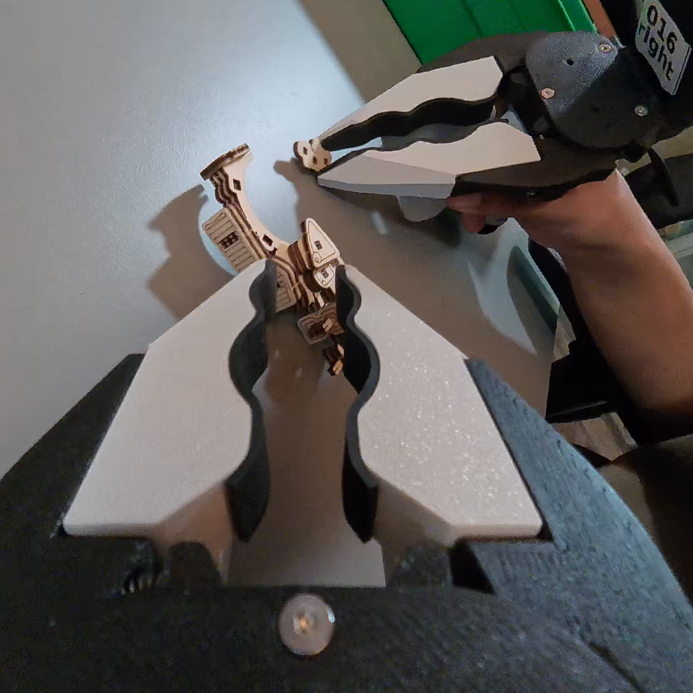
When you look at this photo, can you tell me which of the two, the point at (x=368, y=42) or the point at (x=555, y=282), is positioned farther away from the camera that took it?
point at (x=555, y=282)
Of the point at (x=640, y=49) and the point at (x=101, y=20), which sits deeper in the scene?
point at (x=640, y=49)
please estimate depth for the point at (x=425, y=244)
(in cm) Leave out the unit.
28.8
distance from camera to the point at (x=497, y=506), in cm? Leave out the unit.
7.1
